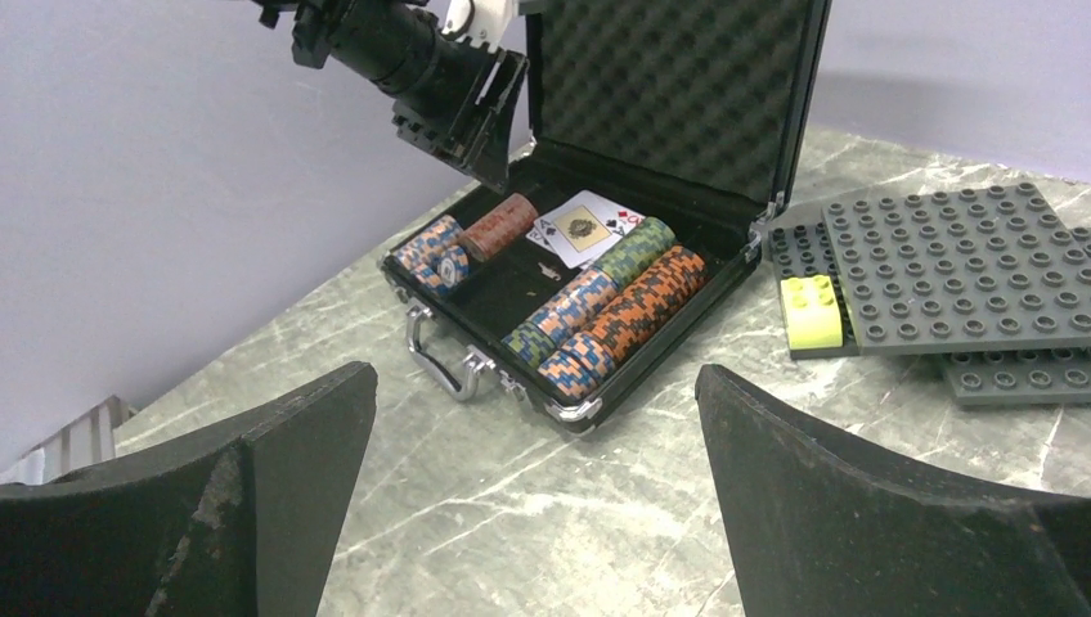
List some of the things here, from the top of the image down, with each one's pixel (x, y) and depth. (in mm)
black poker case: [690, 117]; 456 mm
playing card: [588, 224]; 502 mm
gray toy brick baseplate: [802, 250]; 431 mm
blue poker chip: [453, 265]; 501 mm
gray toy brick baseplate: [992, 269]; 324 mm
yellow toy brick: [812, 316]; 361 mm
gray toy brick baseplate: [1059, 375]; 299 mm

